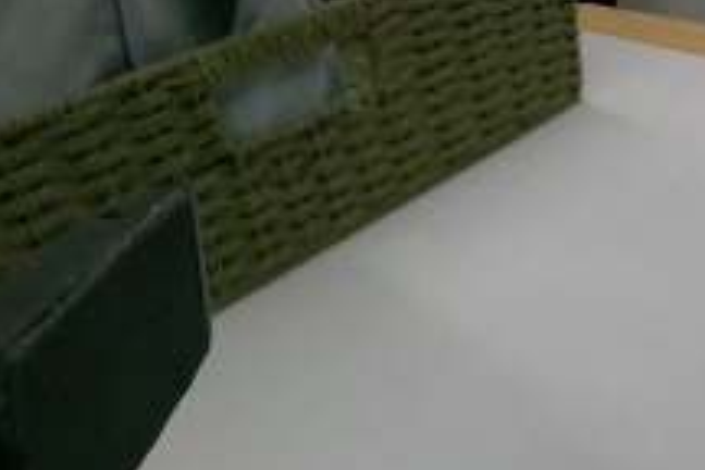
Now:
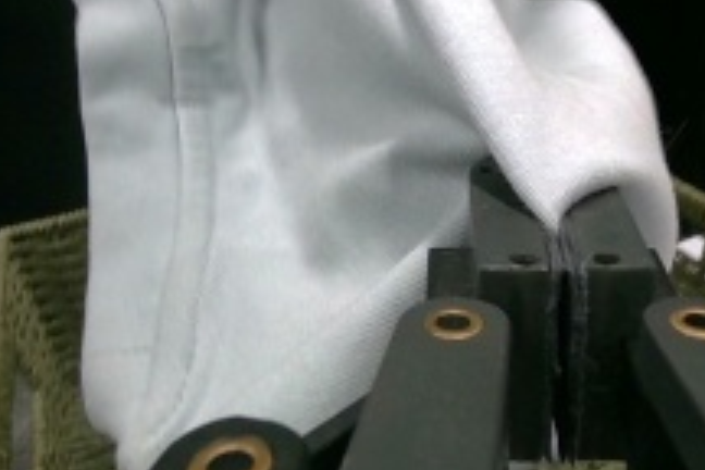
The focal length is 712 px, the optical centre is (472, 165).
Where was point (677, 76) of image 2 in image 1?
out of view
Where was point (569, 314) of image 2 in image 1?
on the gripper
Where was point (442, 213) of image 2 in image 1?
out of view
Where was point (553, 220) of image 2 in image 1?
out of view
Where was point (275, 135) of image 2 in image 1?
out of view
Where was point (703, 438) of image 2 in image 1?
on the gripper
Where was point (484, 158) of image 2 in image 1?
out of view
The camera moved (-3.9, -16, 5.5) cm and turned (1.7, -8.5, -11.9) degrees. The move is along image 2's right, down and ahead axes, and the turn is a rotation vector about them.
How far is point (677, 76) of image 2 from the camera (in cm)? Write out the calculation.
Same point in image 1: out of view, so can't triangulate
Depth ≈ 155.0 cm
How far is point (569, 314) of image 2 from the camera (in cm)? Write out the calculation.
Same point in image 1: it moves with the camera, so can't triangulate
Depth ≈ 8.4 cm
